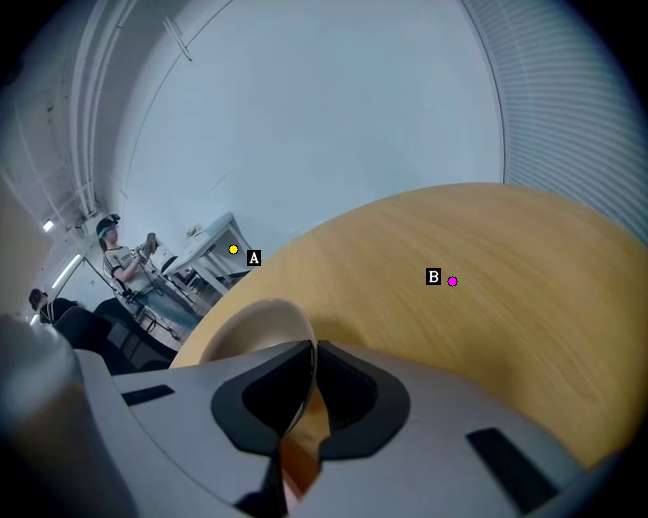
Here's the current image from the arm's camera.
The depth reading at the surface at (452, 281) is 15.7 centimeters.
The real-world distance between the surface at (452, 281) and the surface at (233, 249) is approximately 177.4 centimeters.
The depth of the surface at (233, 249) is 153.0 centimeters.
